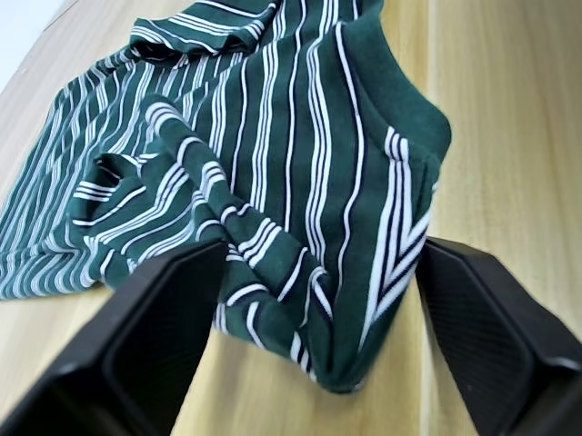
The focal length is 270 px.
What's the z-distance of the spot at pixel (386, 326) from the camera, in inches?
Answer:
3in
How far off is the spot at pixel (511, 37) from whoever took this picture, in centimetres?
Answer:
11cm
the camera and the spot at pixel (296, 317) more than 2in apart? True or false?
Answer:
true
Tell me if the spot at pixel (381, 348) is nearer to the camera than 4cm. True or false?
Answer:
false
